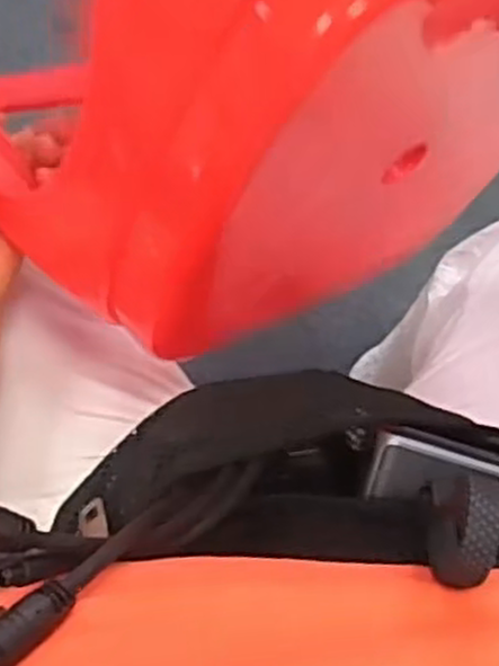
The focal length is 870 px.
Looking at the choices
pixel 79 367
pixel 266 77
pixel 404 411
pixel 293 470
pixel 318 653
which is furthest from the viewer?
pixel 79 367

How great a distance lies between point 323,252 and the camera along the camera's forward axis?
430 mm

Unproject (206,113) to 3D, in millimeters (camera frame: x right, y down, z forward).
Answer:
(-13, -70, 275)

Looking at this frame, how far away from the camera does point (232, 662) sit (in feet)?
0.665

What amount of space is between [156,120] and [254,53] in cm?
4.5

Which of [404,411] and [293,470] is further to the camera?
[404,411]

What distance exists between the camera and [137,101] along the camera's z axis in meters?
0.286

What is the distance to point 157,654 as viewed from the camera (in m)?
0.204

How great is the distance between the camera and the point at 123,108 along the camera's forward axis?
0.291 meters

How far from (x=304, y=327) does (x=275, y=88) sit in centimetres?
73.4

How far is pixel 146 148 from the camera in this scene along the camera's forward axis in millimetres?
293

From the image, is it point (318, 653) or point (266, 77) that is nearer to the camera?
point (318, 653)

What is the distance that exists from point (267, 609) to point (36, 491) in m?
0.228

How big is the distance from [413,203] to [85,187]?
0.182 metres

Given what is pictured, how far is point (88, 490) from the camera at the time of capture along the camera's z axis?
0.385 meters

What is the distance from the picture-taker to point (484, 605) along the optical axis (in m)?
0.219

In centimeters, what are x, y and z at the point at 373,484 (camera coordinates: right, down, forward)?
(4.4, 5.4, 30.9)

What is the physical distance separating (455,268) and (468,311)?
0.092m

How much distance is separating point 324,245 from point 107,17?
0.587 ft

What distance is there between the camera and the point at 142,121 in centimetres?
28.8

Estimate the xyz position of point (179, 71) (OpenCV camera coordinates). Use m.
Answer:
(-0.022, -0.083, 0.274)

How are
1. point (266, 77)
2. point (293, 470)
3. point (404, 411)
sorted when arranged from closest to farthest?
point (266, 77) → point (293, 470) → point (404, 411)

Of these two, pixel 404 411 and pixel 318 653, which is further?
pixel 404 411
